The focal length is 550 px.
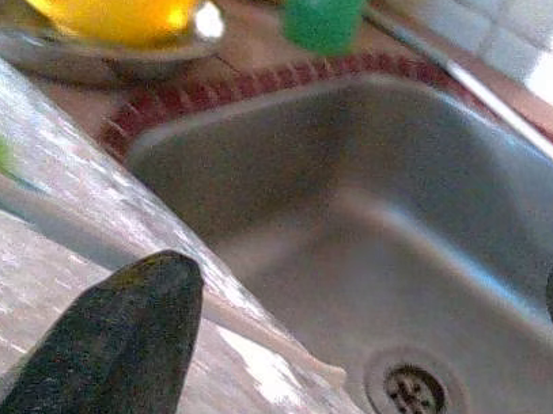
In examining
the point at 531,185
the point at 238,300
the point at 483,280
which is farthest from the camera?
the point at 483,280

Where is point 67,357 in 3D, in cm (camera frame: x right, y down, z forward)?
(-2.4, 1.8, 6.6)

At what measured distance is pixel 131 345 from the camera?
7.0cm

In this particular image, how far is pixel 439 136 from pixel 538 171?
0.291 ft

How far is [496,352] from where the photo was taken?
17.19 inches

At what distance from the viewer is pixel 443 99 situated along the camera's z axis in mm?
455

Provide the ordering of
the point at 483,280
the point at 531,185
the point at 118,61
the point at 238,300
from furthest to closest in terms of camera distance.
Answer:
the point at 483,280 → the point at 531,185 → the point at 118,61 → the point at 238,300

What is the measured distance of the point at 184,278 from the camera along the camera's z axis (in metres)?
0.092

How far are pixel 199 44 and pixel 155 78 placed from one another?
0.104 feet

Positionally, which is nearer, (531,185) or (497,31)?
(531,185)

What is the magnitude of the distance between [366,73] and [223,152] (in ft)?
0.492

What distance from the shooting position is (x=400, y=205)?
0.507m

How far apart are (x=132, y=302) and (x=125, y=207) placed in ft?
0.478

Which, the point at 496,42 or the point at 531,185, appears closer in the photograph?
the point at 531,185

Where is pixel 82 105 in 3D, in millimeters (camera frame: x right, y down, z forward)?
(-98, -51, 297)

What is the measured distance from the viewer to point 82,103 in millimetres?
298

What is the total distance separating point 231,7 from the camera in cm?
44.7

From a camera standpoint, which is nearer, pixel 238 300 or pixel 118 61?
pixel 238 300

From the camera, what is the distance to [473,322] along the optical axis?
1.497ft

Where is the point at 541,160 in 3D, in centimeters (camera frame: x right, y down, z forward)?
(20.7, -3.7, 41.2)

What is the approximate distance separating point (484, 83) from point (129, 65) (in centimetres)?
30.6

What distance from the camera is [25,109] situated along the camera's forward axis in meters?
0.258

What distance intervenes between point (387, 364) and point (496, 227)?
0.152 m
